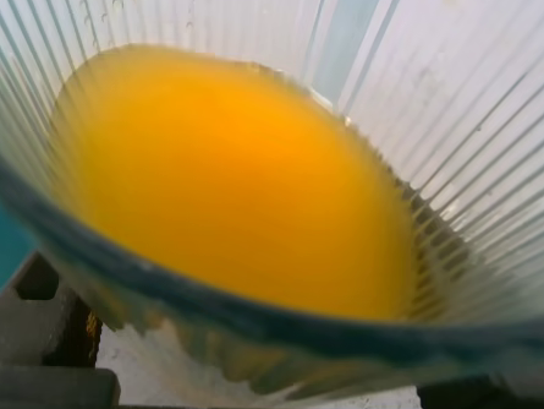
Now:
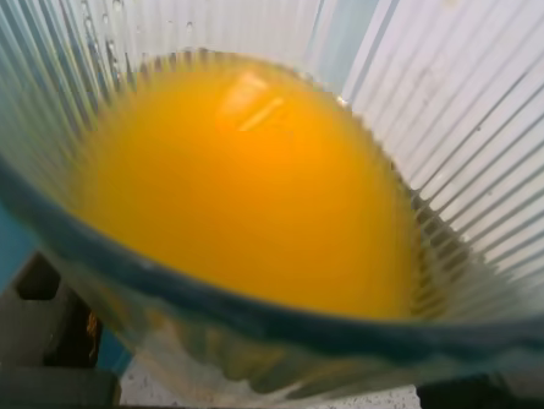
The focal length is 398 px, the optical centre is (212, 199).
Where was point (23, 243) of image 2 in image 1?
out of view
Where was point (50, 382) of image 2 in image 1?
on the gripper
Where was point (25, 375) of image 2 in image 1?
on the gripper
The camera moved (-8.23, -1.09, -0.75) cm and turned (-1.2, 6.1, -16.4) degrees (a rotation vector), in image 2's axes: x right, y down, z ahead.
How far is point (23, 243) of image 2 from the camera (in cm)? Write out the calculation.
In image 1: out of view, so can't triangulate
Depth by eye ≈ 22.9 cm
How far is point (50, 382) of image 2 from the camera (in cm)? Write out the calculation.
In image 1: it moves with the camera, so can't triangulate
Depth by eye ≈ 6.2 cm
